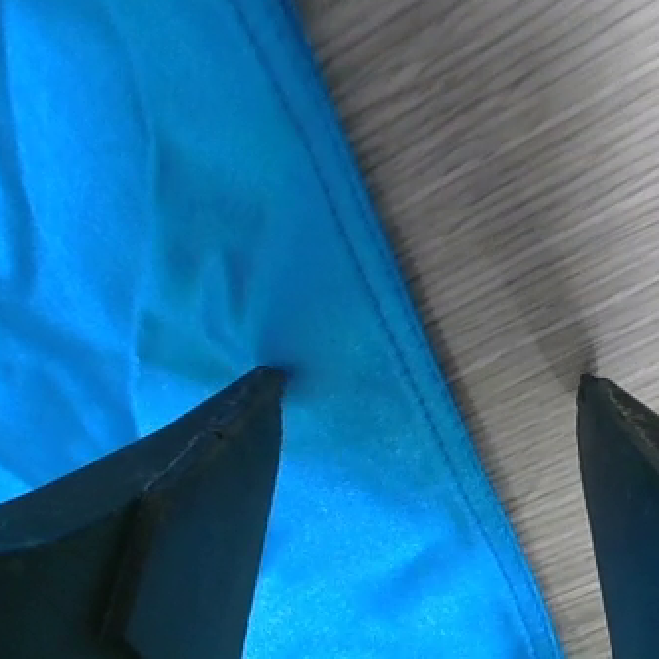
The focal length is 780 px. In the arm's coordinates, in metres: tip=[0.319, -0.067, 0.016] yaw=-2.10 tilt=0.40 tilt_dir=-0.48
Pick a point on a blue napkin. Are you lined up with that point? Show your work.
Blue napkin: pixel (88, 204)
Going straight down, the gripper lands at: (426, 388)
Offset right in the image ≈ -0.059 m
Offset up in the image ≈ 0.037 m
Image right, in the arm's axes = (cos(yaw), sin(yaw)) = (cos(-2.10), sin(-2.10)) = (-0.505, -0.863)
Image up, in the arm's axes = (-sin(yaw), cos(yaw)) = (0.863, -0.505)
Move = offset right × image right + offset up × image up = -0.059 × (-0.505, -0.863) + 0.037 × (0.863, -0.505) = (0.062, 0.032) m
Goal = tip + move = (0.319, -0.067) + (0.062, 0.032) = (0.381, -0.035) m
Distance to move = √(0.062² + 0.032²) = 0.070 m
Lined up (within 0.02 m)? 0.070 ≥ 0.02, so no
